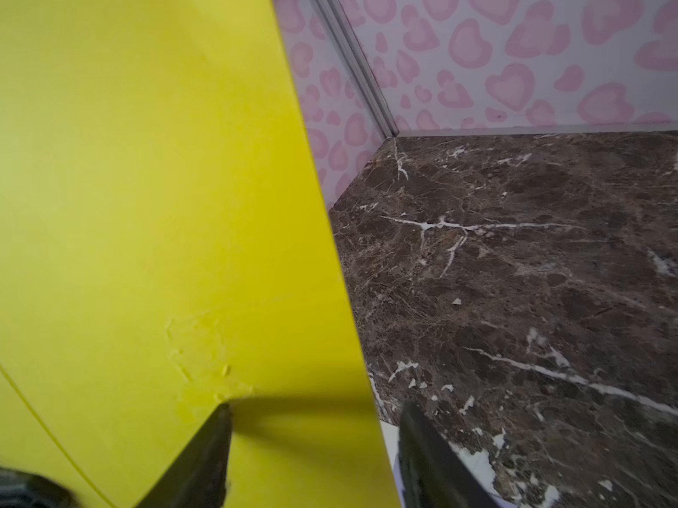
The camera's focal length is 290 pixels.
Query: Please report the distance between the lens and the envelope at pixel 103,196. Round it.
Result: About 0.06 meters from the camera.
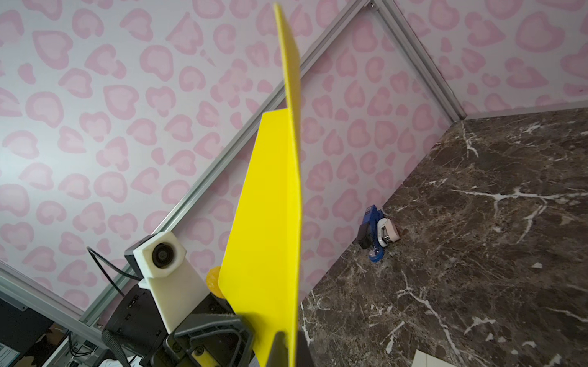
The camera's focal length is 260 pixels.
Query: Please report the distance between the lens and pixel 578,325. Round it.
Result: About 0.29 meters from the camera.
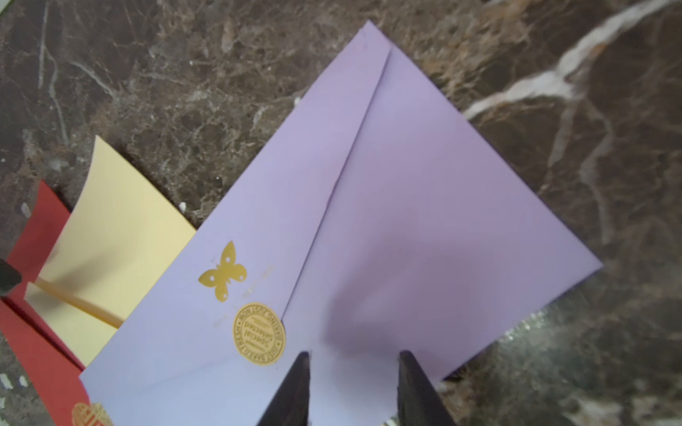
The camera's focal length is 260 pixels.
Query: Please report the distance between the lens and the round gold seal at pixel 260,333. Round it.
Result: About 0.12 meters from the camera.
